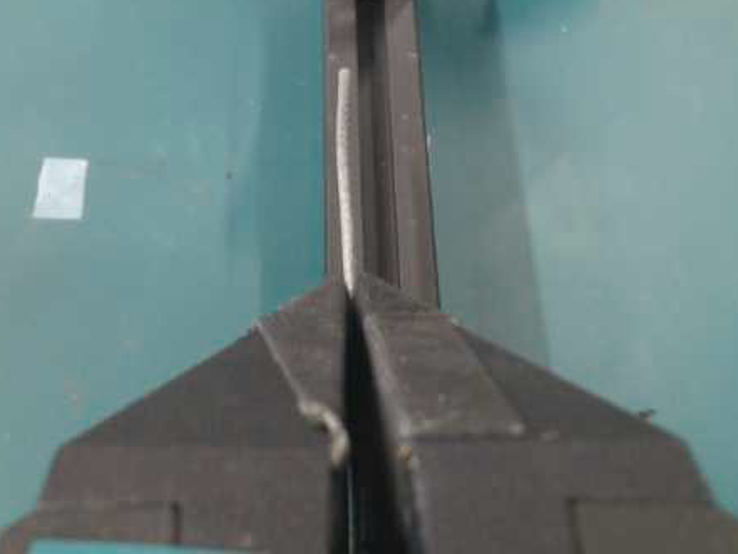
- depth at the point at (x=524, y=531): 3.0 in
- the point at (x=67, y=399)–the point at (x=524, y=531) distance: 6.1 in
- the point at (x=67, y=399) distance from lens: 8.4 in
